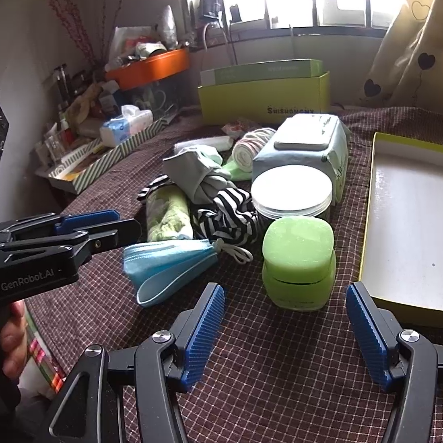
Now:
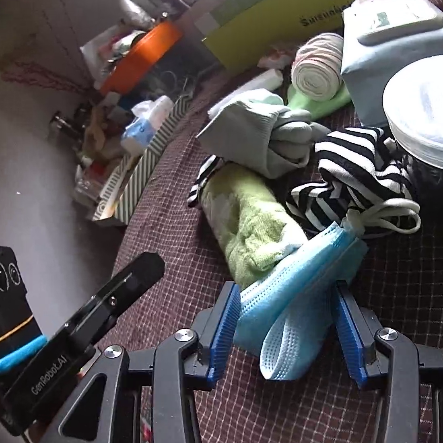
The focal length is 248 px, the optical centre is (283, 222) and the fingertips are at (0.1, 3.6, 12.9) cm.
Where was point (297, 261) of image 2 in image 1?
[180, 246]
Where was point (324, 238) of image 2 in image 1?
[200, 244]
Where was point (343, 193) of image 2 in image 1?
[221, 218]
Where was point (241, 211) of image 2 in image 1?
[167, 211]
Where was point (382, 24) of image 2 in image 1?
[294, 138]
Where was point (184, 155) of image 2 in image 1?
[144, 166]
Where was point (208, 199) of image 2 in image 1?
[152, 199]
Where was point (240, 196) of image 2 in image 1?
[170, 203]
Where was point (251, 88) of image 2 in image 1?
[208, 143]
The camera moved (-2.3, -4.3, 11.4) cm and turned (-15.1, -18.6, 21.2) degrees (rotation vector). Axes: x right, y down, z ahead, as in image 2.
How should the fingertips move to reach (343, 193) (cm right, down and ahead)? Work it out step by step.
In image 1: (221, 218)
Lens distortion: too large to triangulate
Depth: about 12.5 cm
Right of the camera = (x - centre x) * depth / focal length = (343 - 283) * 12.5 / 248 = 3.0 cm
Down from the camera = (y - centre y) * depth / focal length = (193 - 222) * 12.5 / 248 = -1.5 cm
Offset = (right, down, depth) - fingertips = (3.0, -1.5, 12.5) - (0.1, 3.6, 12.9) = (2.9, -5.1, -0.4) cm
Between the fingers? no
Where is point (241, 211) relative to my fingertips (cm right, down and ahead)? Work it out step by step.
In image 1: (167, 211)
Lens distortion: too large to triangulate
Depth: about 15.3 cm
Right of the camera = (x - centre x) * depth / focal length = (241 - 283) * 15.3 / 248 = -2.6 cm
Down from the camera = (y - centre y) * depth / focal length = (211 - 222) * 15.3 / 248 = -0.7 cm
Offset = (right, down, depth) - fingertips = (-2.6, -0.7, 15.3) - (0.1, 3.6, 12.9) = (-2.7, -4.3, 2.4) cm
Between the fingers? no
